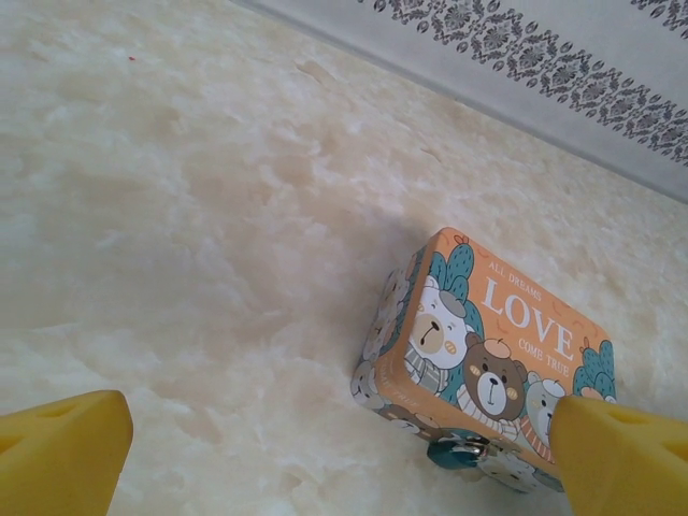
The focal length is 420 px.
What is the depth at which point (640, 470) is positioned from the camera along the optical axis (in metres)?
0.07

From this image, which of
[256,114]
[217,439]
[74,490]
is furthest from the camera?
[256,114]

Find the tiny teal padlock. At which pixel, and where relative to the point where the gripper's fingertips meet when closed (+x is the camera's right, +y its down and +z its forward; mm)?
[455, 450], offset (78, 92, 187)

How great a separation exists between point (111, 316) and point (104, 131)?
14.5 cm

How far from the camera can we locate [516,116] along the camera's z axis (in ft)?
2.01

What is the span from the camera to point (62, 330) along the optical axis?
0.790 ft

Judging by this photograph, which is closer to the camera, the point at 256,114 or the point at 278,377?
the point at 278,377

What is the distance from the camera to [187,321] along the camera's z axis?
0.897ft

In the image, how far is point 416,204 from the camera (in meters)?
0.42

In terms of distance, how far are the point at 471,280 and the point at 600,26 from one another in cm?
43.1

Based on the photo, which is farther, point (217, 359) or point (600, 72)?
point (600, 72)

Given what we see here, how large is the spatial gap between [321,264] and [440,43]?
36.2 centimetres

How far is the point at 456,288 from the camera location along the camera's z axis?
287 millimetres

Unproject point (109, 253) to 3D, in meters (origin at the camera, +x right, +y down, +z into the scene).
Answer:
(-0.147, -0.005, 0.272)

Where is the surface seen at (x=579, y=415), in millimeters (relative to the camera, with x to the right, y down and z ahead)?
(49, 31, 84)

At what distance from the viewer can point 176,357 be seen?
0.857 feet

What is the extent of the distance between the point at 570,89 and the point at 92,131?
1.941ft

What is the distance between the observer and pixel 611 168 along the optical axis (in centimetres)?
71.3
